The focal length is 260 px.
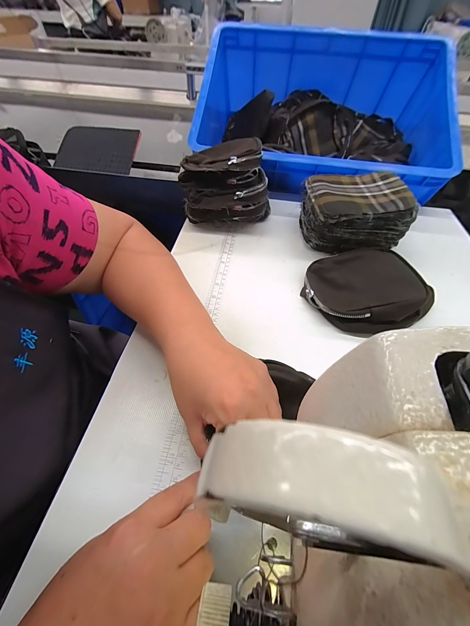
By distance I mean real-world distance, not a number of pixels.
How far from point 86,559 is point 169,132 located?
3.053ft

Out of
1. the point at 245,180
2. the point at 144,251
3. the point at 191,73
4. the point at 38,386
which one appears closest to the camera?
the point at 38,386

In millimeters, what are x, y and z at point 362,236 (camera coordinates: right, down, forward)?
(203, -121, 418)

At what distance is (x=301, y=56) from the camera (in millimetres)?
620

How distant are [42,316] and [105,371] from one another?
198mm

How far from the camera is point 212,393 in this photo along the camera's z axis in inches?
8.06

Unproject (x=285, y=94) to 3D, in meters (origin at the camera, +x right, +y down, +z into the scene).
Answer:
(0.141, -0.608, 0.733)

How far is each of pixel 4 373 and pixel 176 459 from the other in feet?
0.529

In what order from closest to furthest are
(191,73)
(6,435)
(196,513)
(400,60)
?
(196,513), (6,435), (400,60), (191,73)

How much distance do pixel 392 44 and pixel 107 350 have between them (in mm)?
895

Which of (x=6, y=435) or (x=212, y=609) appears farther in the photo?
(x=6, y=435)

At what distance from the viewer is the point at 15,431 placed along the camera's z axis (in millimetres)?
215

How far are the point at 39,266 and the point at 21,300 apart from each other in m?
0.036

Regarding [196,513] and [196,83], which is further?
[196,83]

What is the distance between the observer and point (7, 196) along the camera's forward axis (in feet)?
0.678

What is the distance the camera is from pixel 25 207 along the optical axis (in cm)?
21.9

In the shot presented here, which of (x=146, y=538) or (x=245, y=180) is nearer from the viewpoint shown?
(x=146, y=538)

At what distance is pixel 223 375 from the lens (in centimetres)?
21.5

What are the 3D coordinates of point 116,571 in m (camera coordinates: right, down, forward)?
(-0.064, 0.141, 0.143)

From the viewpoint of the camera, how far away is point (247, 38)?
1.964 feet

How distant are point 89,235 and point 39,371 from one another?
148 millimetres

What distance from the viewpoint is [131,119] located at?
80.6 centimetres

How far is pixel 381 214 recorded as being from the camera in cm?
38.1
